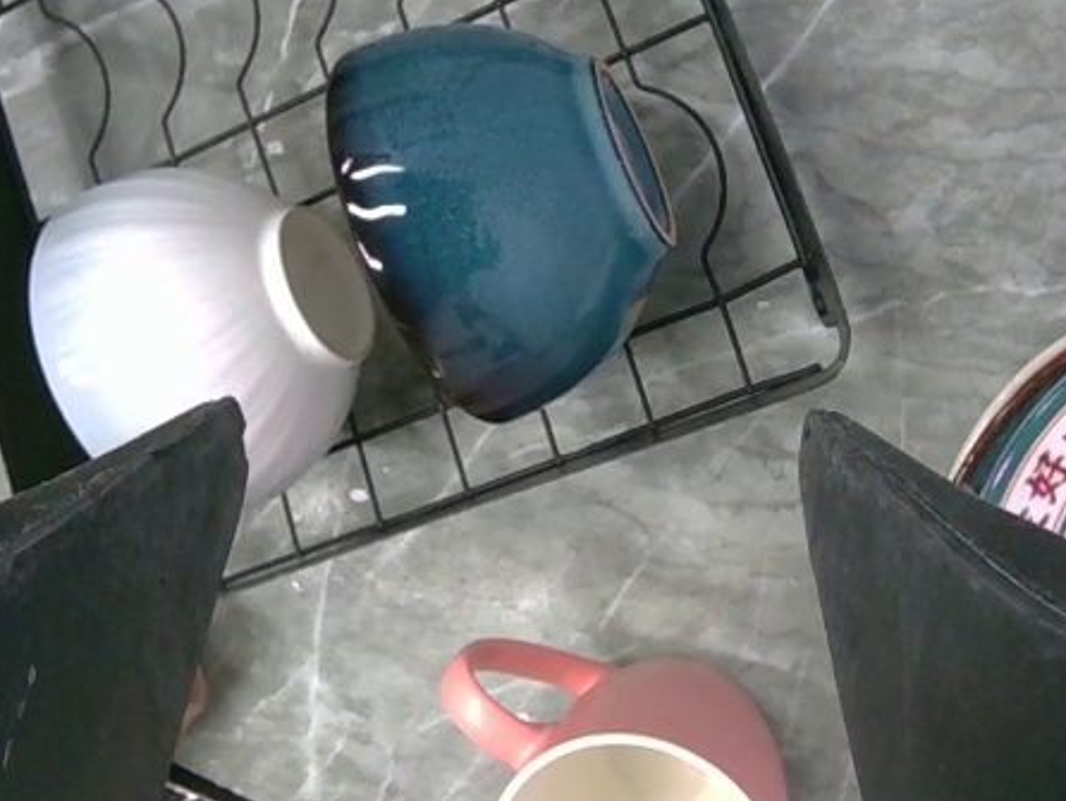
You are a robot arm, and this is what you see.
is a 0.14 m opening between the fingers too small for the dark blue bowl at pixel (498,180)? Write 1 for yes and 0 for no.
0
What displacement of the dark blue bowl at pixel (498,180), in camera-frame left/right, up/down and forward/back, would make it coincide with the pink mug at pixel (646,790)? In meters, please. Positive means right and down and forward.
(0.047, 0.203, 0.089)
